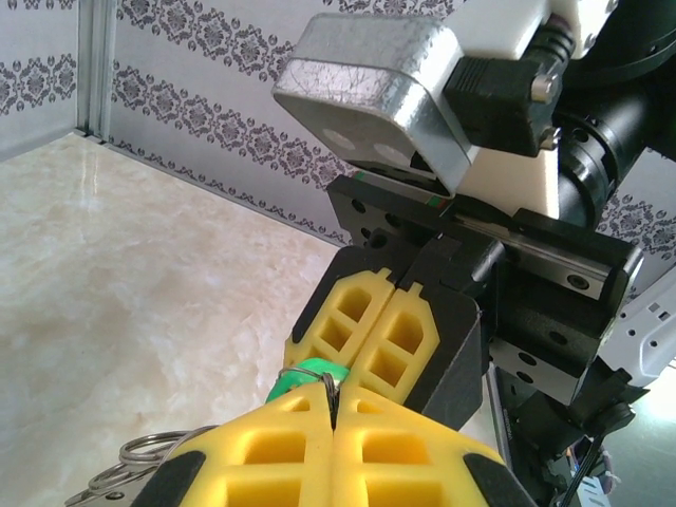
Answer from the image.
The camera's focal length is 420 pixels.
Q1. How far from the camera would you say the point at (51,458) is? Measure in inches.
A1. It's roughly 12.0 in from the lens.

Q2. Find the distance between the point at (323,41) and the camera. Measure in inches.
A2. I'd say 3.7 in.

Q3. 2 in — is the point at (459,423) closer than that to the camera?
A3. no

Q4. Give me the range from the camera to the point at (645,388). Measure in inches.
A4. Looks like 15.9 in.

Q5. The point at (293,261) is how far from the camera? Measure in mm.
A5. Looks like 600 mm.

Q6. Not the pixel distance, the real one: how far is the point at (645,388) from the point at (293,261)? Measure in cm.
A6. Around 43.1 cm, point to point.

